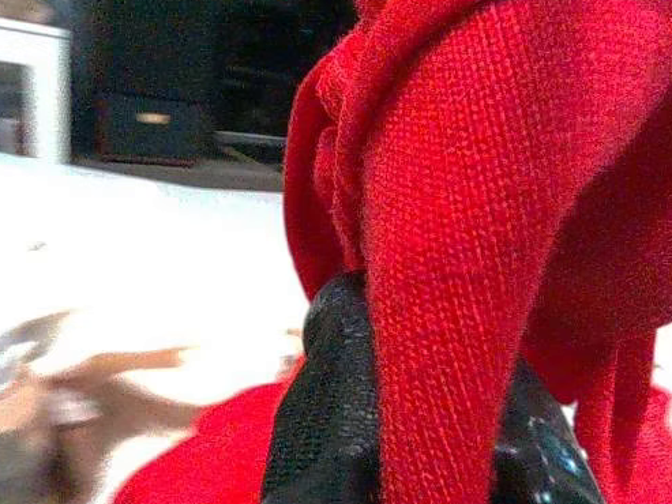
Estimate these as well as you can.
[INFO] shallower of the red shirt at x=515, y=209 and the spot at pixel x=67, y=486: the red shirt at x=515, y=209
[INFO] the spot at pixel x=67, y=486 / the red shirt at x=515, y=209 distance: 181 mm
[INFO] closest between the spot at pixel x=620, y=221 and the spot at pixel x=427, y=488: the spot at pixel x=427, y=488
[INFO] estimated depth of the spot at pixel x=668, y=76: 60 mm
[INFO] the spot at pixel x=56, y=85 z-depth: 1121 mm
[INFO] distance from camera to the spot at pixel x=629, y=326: 90 mm
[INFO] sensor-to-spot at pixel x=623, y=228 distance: 78 mm
